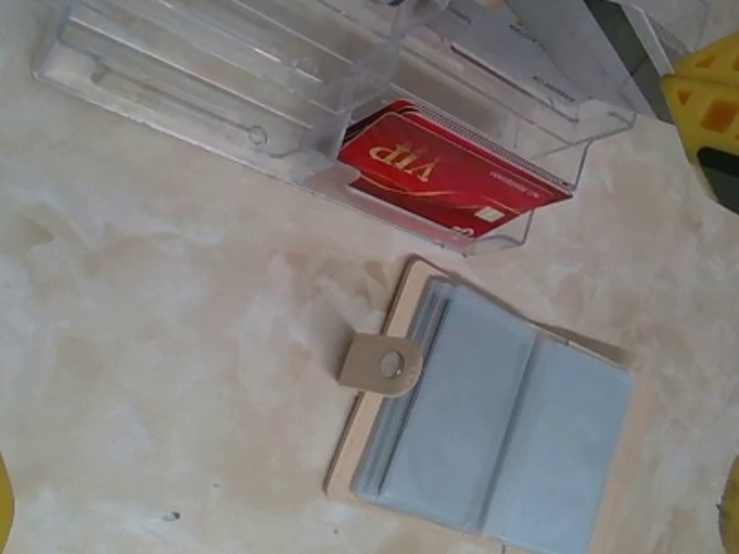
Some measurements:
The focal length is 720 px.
1. Along the direction of approach, how far does the red VIP card at x=428, y=167 lie ahead of the tips? Answer in cm. Tell me briefly.
18 cm from the fingertips.
2. How far left/right must the TCP travel to sit in line with the red VIP card at x=428, y=167? Answer in cm. Answer in a sentence.
That's 2 cm right.
